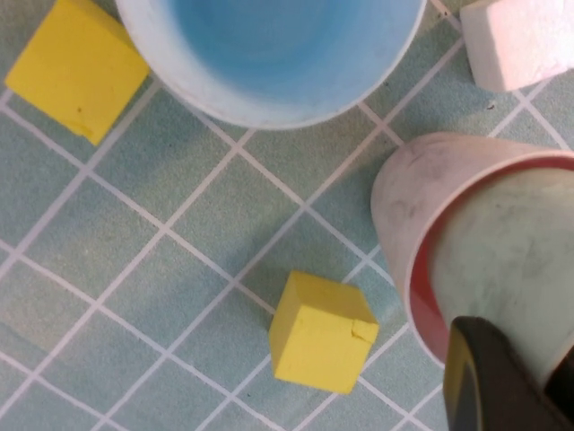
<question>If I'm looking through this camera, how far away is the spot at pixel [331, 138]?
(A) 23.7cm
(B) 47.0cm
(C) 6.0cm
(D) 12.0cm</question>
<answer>A</answer>
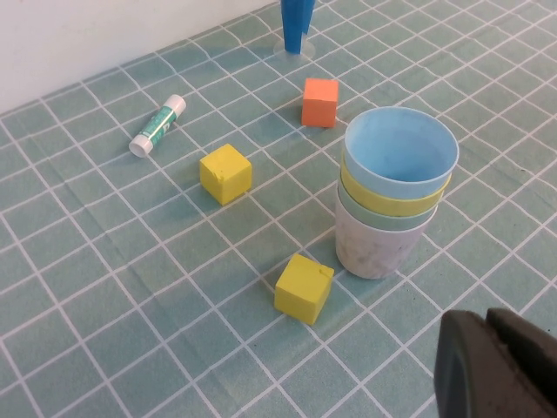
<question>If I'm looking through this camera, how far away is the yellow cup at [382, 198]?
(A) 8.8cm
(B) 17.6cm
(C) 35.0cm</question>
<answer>C</answer>
